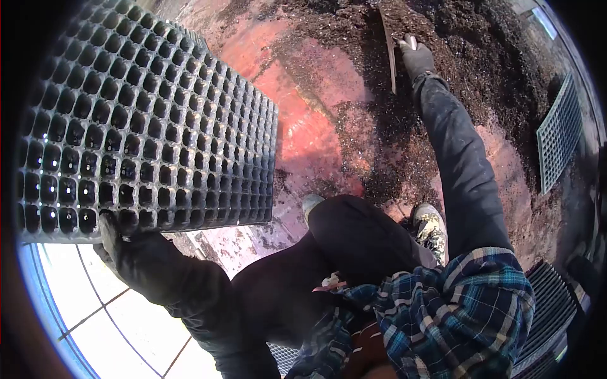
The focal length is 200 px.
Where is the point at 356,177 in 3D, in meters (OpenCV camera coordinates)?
(0.119, -0.038, 0.547)

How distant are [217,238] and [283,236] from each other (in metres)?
0.367

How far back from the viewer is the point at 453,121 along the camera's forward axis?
21.3 centimetres

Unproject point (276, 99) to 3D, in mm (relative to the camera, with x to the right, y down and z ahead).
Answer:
(-122, -292, 565)

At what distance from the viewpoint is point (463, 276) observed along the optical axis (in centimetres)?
13.1

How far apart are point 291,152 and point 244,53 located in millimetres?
433

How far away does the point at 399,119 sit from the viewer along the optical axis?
43.9 centimetres

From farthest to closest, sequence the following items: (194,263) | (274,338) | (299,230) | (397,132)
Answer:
1. (299,230)
2. (397,132)
3. (274,338)
4. (194,263)

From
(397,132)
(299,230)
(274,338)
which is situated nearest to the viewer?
(274,338)

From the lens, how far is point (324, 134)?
21.25 inches

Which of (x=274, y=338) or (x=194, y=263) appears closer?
(x=194, y=263)

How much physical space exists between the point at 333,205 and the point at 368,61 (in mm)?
396

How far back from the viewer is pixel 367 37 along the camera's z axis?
15.19 inches

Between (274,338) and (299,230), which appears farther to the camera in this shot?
(299,230)

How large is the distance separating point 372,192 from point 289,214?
28.2 centimetres

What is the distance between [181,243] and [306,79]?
1102 mm

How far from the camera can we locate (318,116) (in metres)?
0.532

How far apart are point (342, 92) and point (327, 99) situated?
48mm

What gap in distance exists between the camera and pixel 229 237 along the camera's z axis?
30.37 inches

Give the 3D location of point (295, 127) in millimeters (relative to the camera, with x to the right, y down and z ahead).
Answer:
(-59, -190, 559)

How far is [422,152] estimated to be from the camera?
45.8 centimetres

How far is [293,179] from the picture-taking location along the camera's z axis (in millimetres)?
609
